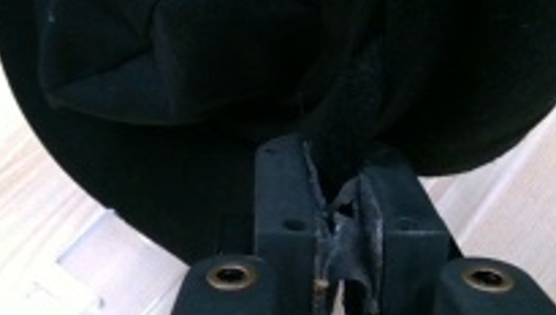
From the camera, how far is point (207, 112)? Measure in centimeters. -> 15
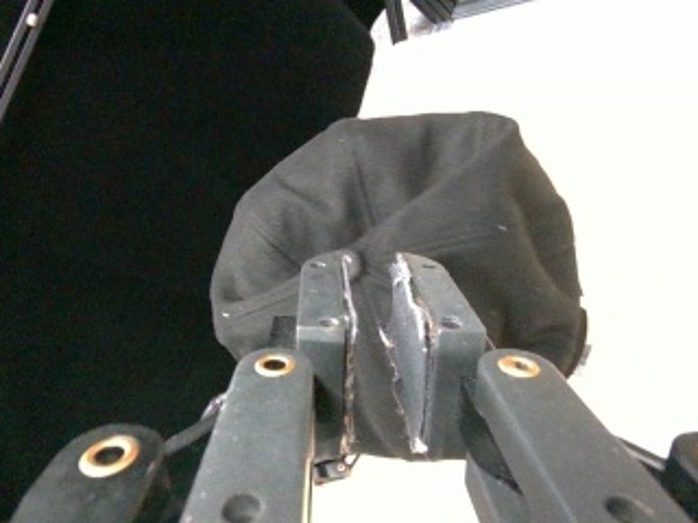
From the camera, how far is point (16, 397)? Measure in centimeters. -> 114
